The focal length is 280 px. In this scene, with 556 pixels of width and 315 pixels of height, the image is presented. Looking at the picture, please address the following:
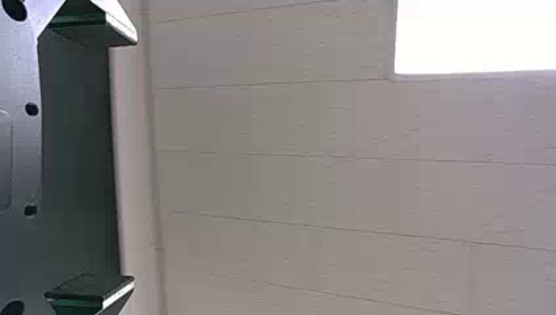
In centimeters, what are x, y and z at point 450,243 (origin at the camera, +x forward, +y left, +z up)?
(105.9, -65.2, -31.6)

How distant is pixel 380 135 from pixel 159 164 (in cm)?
102.4

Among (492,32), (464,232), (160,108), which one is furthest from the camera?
(160,108)

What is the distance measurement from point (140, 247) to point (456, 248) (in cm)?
133.7

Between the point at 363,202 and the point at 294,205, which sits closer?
the point at 363,202

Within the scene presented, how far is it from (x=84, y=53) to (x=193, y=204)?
74.6cm

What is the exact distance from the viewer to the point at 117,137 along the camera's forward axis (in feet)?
3.694

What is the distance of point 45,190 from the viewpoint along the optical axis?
2.874ft

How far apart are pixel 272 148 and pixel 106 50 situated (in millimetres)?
732

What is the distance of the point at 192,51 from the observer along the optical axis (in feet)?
4.104

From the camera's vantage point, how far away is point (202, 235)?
1366 mm

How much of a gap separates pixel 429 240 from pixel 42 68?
1.437 m

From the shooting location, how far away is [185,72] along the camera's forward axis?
4.181 feet

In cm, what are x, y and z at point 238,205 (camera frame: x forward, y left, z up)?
(128.9, 18.0, -20.8)

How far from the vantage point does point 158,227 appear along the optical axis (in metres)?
1.426

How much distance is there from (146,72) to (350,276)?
128.7 cm

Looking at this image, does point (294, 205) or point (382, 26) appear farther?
point (294, 205)

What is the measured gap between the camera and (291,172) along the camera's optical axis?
47.10 inches

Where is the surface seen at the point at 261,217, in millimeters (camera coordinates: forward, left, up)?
(1264, 71, -257)

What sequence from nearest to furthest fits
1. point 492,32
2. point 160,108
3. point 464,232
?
point 492,32 < point 464,232 < point 160,108

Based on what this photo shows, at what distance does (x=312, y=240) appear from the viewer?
1.211m

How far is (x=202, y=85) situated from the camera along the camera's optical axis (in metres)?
1.260

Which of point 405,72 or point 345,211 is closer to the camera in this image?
point 405,72
